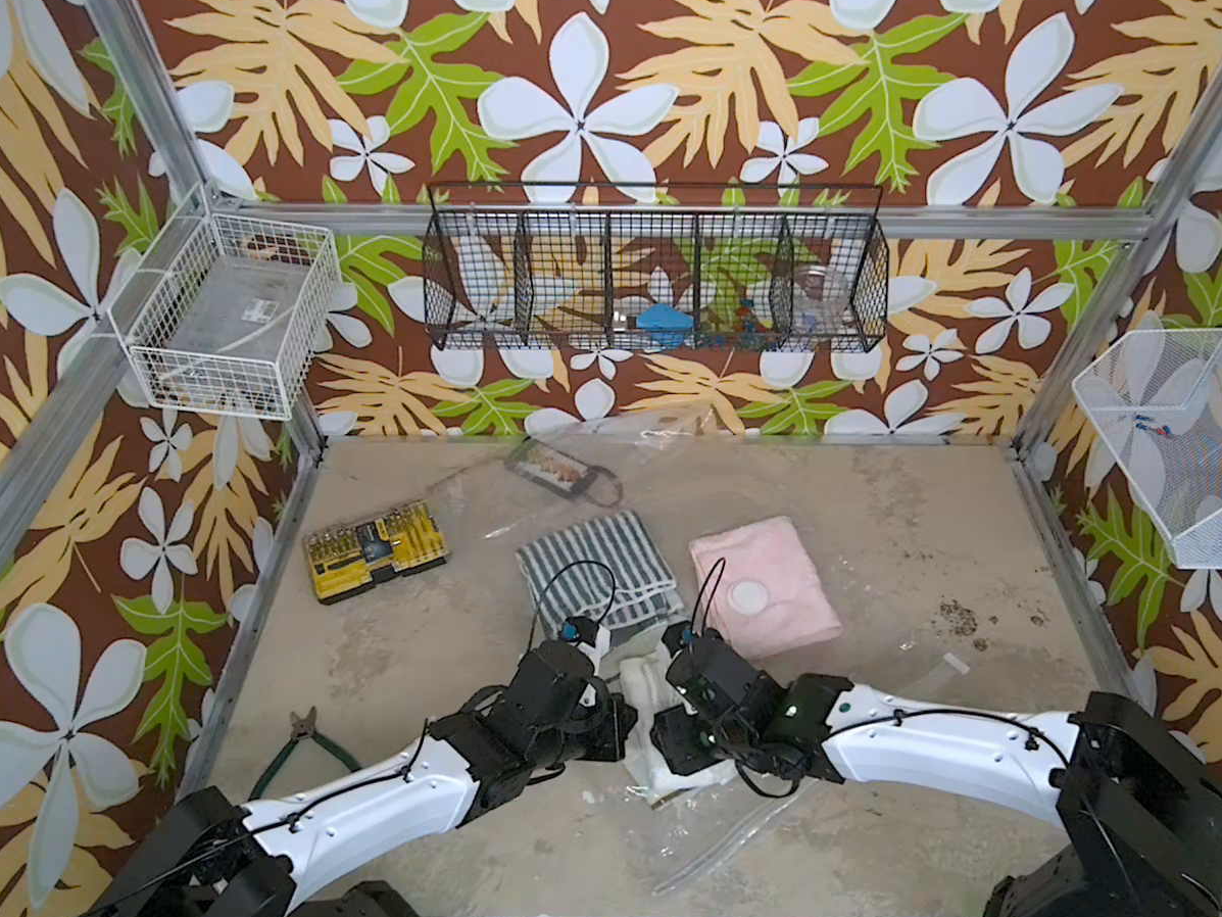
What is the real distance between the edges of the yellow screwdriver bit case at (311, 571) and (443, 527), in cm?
18.8
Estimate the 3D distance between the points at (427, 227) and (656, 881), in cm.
80.0
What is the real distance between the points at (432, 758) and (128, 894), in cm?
20.7
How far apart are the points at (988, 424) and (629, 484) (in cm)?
61.9
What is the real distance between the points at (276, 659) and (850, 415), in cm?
94.8
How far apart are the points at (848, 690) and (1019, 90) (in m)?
0.716
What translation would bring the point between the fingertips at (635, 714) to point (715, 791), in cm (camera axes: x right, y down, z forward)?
9.3, 9.6, 1.9
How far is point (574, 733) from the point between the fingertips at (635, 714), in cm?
14.7
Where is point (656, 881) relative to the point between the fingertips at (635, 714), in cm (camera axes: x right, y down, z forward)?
2.3, 16.6, -5.2
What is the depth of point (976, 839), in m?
0.844
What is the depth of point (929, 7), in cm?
78.7
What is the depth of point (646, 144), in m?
0.893
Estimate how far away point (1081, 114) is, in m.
0.869
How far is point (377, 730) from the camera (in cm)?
92.0
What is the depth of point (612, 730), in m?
0.751
